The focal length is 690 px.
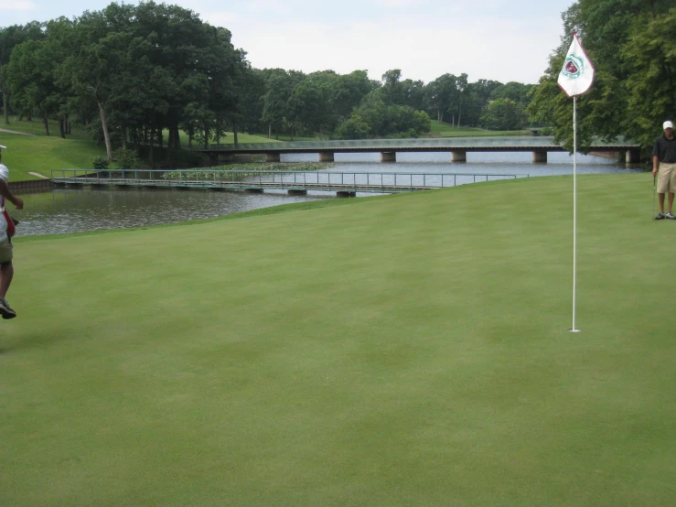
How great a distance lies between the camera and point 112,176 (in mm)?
72438

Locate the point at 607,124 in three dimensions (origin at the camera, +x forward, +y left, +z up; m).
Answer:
(49.19, -19.12, 9.10)

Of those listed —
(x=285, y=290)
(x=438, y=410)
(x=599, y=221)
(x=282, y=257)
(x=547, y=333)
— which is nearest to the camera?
(x=438, y=410)

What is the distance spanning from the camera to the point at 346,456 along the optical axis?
4.59m

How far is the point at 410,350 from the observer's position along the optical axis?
22.1 ft

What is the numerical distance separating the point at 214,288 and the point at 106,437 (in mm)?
5044

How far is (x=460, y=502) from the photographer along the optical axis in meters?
3.98

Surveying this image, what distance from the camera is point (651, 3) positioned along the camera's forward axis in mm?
51469

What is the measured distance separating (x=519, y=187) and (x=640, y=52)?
26274mm

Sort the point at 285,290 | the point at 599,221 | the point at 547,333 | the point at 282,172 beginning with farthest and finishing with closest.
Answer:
the point at 282,172
the point at 599,221
the point at 285,290
the point at 547,333

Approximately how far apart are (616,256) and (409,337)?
17.2ft

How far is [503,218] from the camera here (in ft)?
54.3

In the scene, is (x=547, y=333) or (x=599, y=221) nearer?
(x=547, y=333)

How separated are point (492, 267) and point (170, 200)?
4396 centimetres

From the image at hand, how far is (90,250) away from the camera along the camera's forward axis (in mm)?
14648

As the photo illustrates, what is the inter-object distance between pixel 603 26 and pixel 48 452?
187 ft

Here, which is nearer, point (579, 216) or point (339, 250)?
point (339, 250)

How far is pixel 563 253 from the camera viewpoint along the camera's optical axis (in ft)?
37.0

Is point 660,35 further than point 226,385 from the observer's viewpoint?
Yes

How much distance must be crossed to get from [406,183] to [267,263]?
4607 cm

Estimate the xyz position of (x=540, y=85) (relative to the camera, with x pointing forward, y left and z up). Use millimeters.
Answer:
(51750, -15067, 12511)

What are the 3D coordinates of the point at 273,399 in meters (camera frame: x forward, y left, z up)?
(5.63, 0.53, -1.18)

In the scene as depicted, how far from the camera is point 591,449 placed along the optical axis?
4.57 metres
